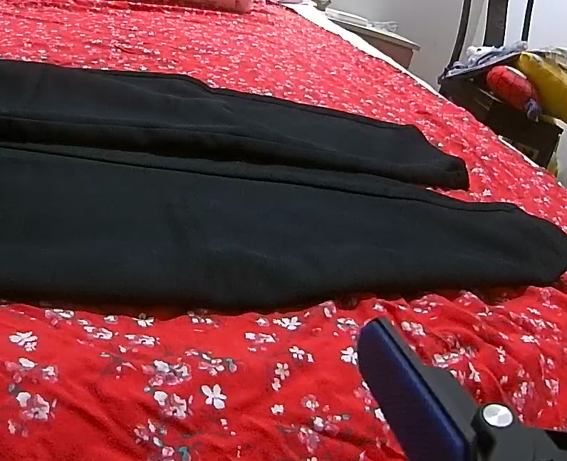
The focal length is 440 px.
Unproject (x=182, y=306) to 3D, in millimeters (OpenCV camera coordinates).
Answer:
(-44, 34, 190)

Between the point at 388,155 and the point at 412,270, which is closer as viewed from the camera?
the point at 412,270

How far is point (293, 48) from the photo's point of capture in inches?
32.88

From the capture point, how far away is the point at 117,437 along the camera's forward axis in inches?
4.81

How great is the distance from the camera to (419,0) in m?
1.925

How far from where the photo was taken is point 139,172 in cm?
27.8

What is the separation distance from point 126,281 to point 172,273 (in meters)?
0.022

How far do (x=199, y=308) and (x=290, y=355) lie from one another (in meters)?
0.047

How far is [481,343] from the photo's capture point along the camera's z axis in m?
0.210

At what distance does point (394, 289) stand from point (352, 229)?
5.8 centimetres

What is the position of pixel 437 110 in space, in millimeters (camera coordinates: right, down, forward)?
(271, -196, 706)

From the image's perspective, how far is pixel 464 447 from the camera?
70 mm

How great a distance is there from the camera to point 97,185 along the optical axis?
0.821 feet

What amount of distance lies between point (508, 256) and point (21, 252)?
1.064ft

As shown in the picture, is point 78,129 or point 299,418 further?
point 78,129

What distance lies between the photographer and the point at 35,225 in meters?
0.201

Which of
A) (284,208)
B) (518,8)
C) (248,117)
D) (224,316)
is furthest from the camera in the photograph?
(518,8)

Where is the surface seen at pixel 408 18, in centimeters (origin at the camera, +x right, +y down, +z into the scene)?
(67.3, -101.7, 195.5)

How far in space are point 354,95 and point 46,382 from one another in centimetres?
58.5

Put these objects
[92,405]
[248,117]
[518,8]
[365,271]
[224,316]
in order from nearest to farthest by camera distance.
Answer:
1. [92,405]
2. [224,316]
3. [365,271]
4. [248,117]
5. [518,8]

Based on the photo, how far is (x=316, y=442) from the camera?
0.145 m

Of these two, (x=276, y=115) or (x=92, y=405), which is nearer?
(x=92, y=405)

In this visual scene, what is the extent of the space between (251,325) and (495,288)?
0.589 feet
